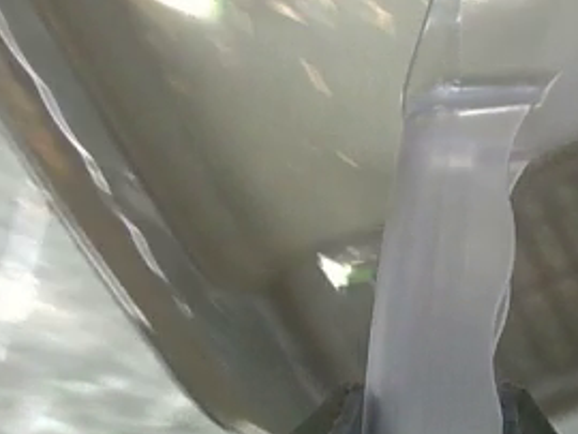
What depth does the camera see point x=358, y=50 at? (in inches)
About 11.1 in.
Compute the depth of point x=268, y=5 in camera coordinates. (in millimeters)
I'd say 281 mm.
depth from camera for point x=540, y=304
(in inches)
Maybe 8.8 in.
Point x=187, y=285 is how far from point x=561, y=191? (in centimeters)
10.1 cm or so.
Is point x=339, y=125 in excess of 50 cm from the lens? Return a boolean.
false
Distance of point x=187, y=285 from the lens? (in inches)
Estimated at 8.4 in.
